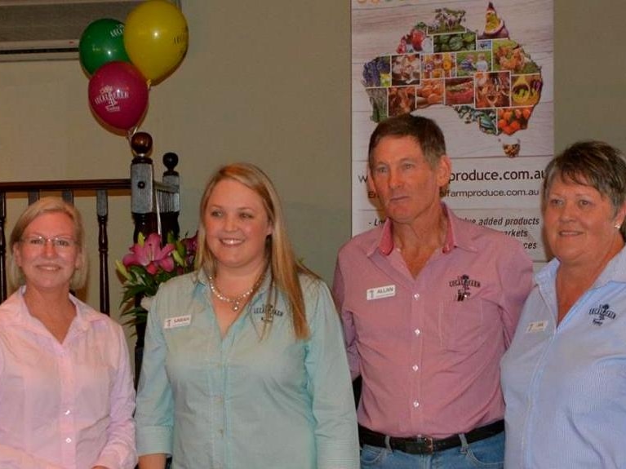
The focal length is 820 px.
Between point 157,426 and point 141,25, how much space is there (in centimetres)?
262

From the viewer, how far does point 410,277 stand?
249 cm

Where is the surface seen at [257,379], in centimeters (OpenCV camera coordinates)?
(-15, 39, 221)

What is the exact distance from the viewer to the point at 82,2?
15.9 feet

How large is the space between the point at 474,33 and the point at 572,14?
0.54 meters

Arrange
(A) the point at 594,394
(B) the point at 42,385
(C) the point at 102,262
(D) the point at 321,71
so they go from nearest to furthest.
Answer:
(A) the point at 594,394 → (B) the point at 42,385 → (C) the point at 102,262 → (D) the point at 321,71

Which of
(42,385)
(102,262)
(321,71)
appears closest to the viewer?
(42,385)

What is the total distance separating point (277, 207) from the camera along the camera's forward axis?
235 cm

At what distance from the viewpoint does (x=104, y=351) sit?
98.7 inches

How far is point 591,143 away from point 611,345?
530 mm

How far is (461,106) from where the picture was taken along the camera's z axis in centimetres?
466

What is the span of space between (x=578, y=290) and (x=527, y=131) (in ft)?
8.37

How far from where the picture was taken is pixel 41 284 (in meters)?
2.46

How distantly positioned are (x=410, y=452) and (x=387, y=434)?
0.31ft

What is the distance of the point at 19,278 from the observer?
2.56m

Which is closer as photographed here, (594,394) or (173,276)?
(594,394)

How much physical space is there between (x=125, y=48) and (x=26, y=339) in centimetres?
249

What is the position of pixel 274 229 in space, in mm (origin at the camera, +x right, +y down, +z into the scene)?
(-109, -14, 2350)

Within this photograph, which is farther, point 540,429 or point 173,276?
point 173,276

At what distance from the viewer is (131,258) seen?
3.39 m

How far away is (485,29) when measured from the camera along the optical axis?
4.60 m

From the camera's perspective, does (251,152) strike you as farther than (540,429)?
Yes

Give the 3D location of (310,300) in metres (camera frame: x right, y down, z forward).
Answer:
(-0.01, 0.19, 2.32)
